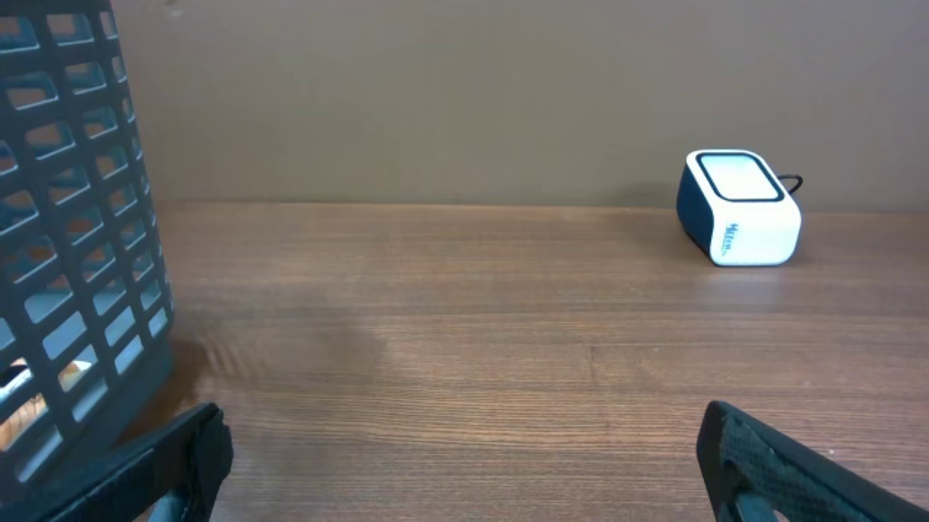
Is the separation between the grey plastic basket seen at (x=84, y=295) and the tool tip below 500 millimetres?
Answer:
yes
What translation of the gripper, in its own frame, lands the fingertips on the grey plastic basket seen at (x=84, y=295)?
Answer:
191 millimetres to the left, 46 millimetres down and 132 millimetres forward
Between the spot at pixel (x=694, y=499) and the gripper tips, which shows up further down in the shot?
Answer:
the spot at pixel (x=694, y=499)
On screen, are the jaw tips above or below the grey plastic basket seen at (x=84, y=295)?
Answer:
below
